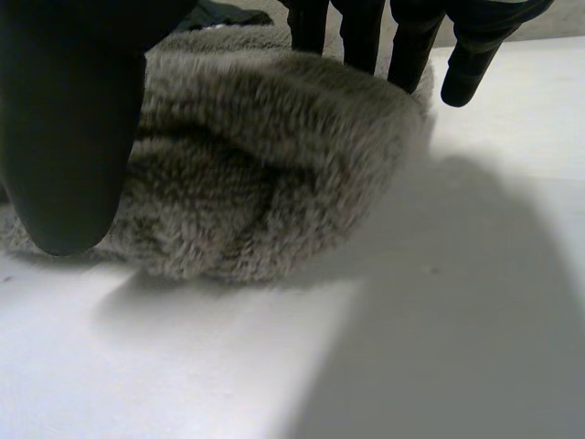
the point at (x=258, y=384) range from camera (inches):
7
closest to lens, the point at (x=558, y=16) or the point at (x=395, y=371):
point at (x=395, y=371)
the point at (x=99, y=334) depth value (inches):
9
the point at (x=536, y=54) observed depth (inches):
18
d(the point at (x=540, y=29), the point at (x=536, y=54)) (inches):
4
